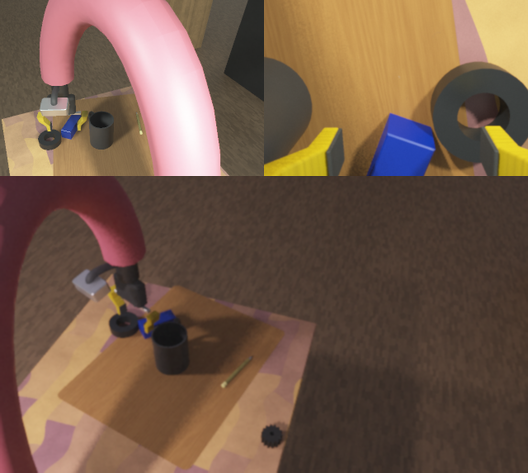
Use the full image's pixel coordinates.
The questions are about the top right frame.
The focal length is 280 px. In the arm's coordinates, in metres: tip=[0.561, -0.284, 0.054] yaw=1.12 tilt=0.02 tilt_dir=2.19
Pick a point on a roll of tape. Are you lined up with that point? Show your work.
Roll of tape: at (472, 83)
Spot straight below the gripper: (409, 105)
Offset right in the picture ~ 0.038 m
Offset up in the picture ~ 0.021 m
Picture right, in the arm's axes = (cos(yaw), sin(yaw)) = (cos(1.12), sin(1.12)) = (0.436, 0.900)
Picture up, in the arm's axes = (-sin(yaw), cos(yaw)) = (-0.900, 0.436)
Move = offset right * picture right + offset up * picture up = 0.038 * (0.436, 0.900) + 0.021 * (-0.900, 0.436) = (-0.002, 0.043) m
Target = tip + move = (0.561, -0.284) + (-0.002, 0.043) = (0.559, -0.241) m
Distance to move = sqrt((-0.002)**2 + 0.043**2) = 0.043 m
Lined up (within 0.02 m)? 0.043 >= 0.02, so no
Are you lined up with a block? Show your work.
Block: at (397, 167)
Spot straight below the gripper: (409, 105)
Offset right in the picture ~ -0.008 m
Offset up in the picture ~ -0.026 m
Picture right, in the arm's axes = (cos(yaw), sin(yaw)) = (cos(1.12), sin(1.12)) = (0.436, 0.900)
Picture up, in the arm's axes = (-sin(yaw), cos(yaw)) = (-0.900, 0.436)
Move = offset right * picture right + offset up * picture up = -0.008 * (0.436, 0.900) + (-0.026) * (-0.900, 0.436) = (0.020, -0.019) m
Target = tip + move = (0.561, -0.284) + (0.020, -0.019) = (0.581, -0.303) m
Distance to move = sqrt(0.020**2 + (-0.019)**2) = 0.028 m
Lined up (within 0.02 m)? 0.028 >= 0.02, so no
